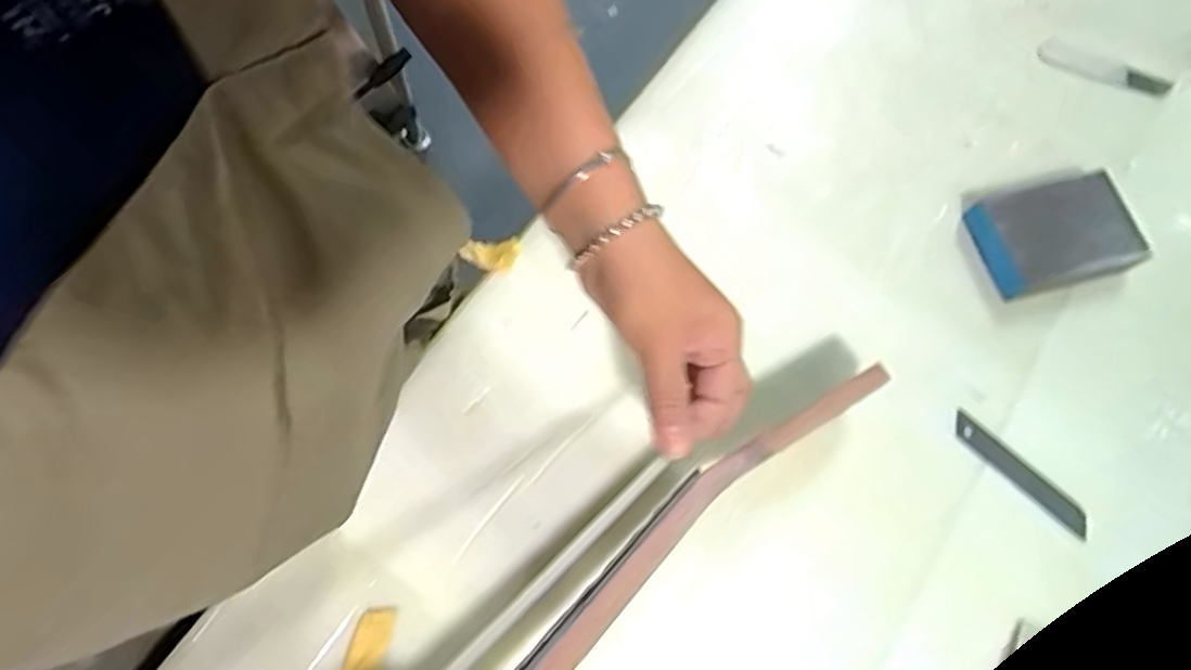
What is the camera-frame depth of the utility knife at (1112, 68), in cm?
52.0
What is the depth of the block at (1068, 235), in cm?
46.4
